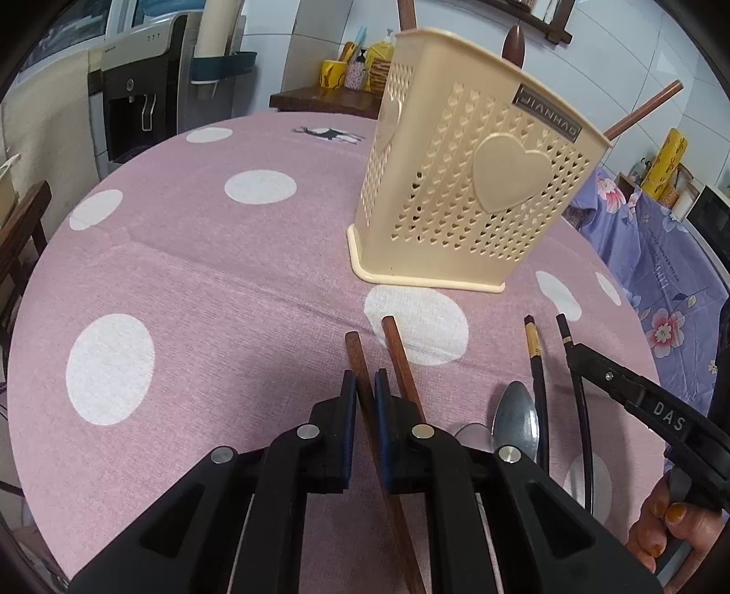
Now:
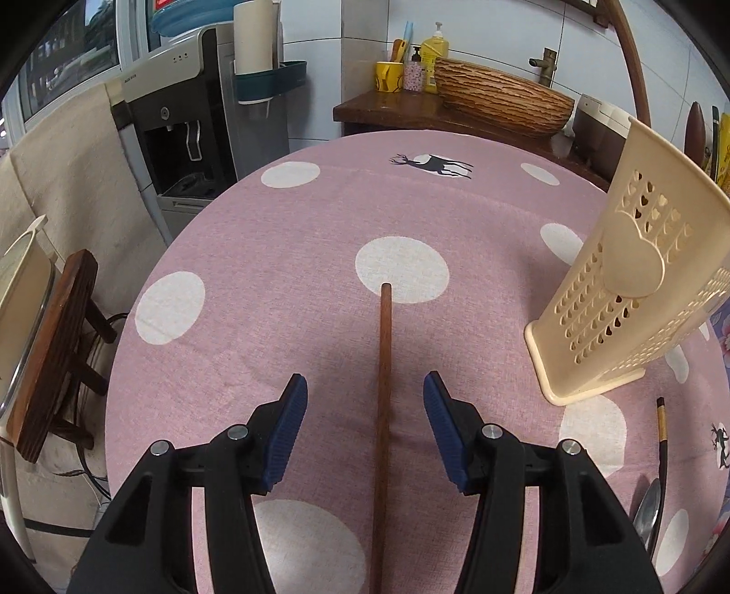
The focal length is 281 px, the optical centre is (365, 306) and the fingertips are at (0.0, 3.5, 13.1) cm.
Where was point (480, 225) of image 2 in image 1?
[342, 168]
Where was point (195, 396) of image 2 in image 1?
[91, 254]
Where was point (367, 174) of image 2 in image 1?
[265, 135]
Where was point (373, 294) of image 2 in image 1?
[230, 199]
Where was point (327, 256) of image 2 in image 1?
[208, 179]
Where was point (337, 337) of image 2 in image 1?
[193, 218]
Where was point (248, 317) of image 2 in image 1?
[141, 209]
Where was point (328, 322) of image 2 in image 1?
[191, 211]
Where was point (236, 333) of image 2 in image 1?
[131, 218]
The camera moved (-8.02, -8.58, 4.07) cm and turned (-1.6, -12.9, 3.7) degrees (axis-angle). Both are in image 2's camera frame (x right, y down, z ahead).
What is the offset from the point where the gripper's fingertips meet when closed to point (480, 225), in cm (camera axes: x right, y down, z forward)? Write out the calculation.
In image 1: (342, 168)
Lens distortion: too large to triangulate
Depth: about 24.4 cm
Right of the camera: about 10.9 cm
Down from the camera: about -7.8 cm
From the fingertips = (right, down, depth) - fingertips = (10.9, -7.8, 24.4) - (0.0, 3.5, 13.1) = (10.9, -11.3, 11.3) cm
If I closed now, would that point be between the fingertips? no
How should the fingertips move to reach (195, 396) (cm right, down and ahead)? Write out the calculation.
In image 1: (91, 254)
Lens distortion: too large to triangulate
Depth: about 13.9 cm
Right of the camera: about -10.2 cm
Down from the camera: about 5.4 cm
From the fingertips = (right, down, depth) - fingertips = (-10.2, 5.4, 13.9) - (0.0, 3.5, 13.1) = (-10.2, 1.9, 0.8) cm
If I closed now, would that point be between the fingertips? no
